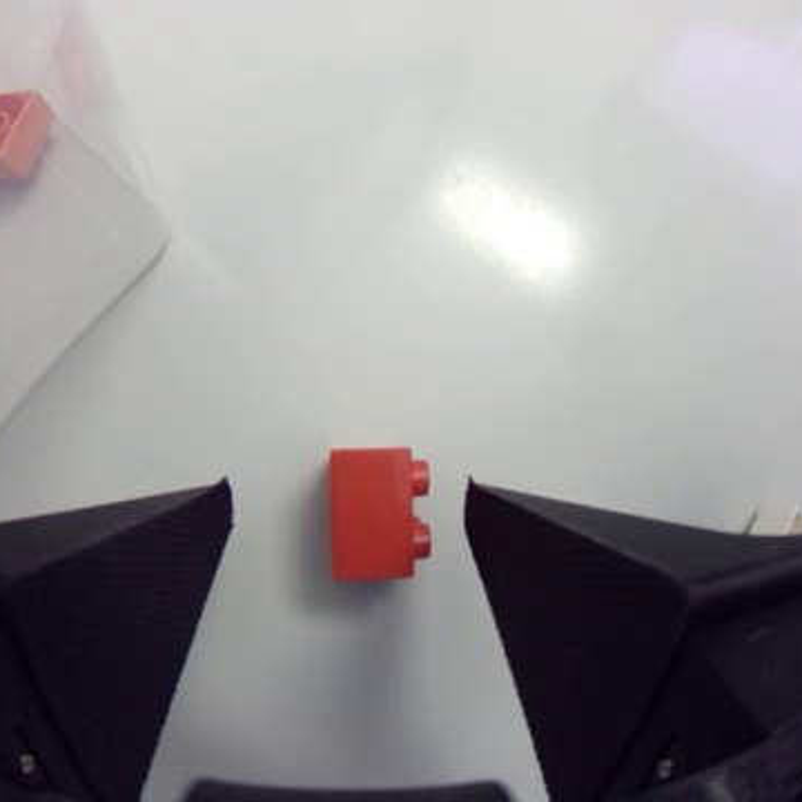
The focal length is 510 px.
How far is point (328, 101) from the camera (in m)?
0.170
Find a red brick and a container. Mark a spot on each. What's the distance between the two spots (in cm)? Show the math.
Red brick: pixel (377, 517), depth ≈ 11.3 cm
Container: pixel (79, 201), depth ≈ 16.1 cm
Difference in the image plane ≈ 14.3 cm
Depth difference = 16.1 − 11.3 = 4.8 cm
Total distance = √(difference in the image plane² + depth difference²) = √(14.3² + 4.8²) = 15.1 cm
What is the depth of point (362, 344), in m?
0.153
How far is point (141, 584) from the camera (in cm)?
6.6
